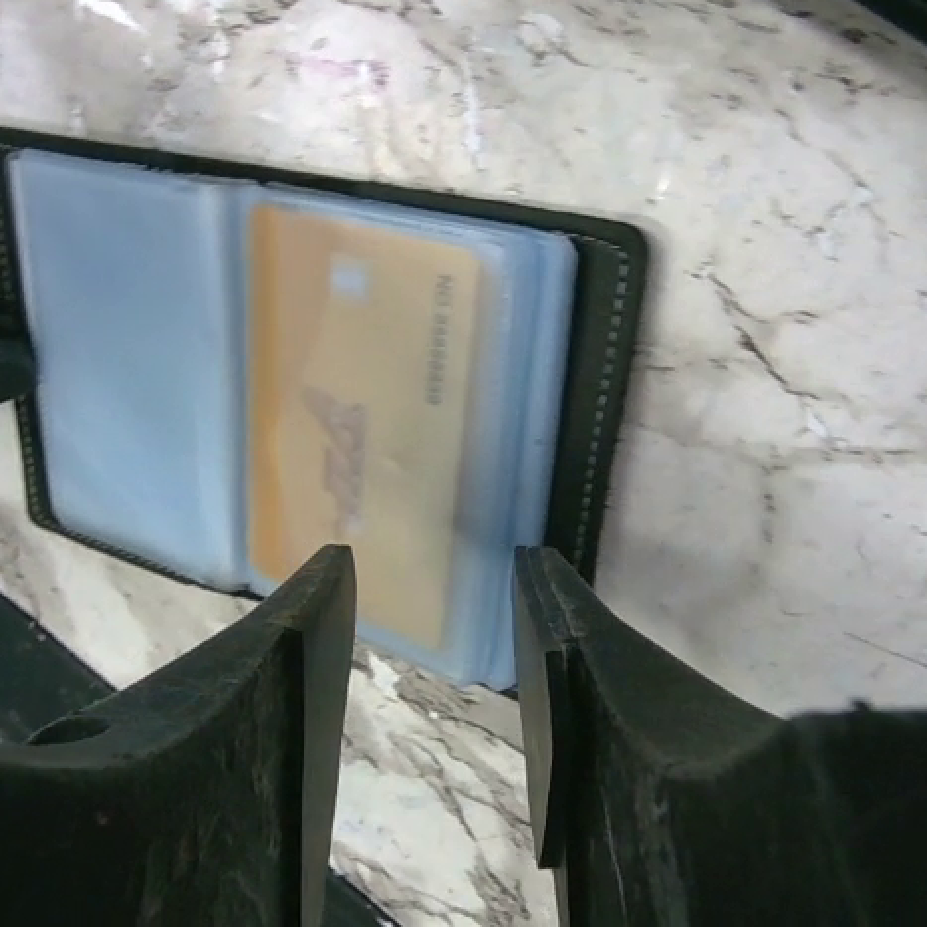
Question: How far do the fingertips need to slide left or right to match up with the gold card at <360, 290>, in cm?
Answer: It's 1.5 cm to the left.

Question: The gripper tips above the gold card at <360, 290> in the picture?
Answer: No.

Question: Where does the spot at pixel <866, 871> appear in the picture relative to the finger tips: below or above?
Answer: In the picture, the spot at pixel <866, 871> is below the finger tips.

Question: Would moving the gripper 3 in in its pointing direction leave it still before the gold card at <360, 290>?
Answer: no

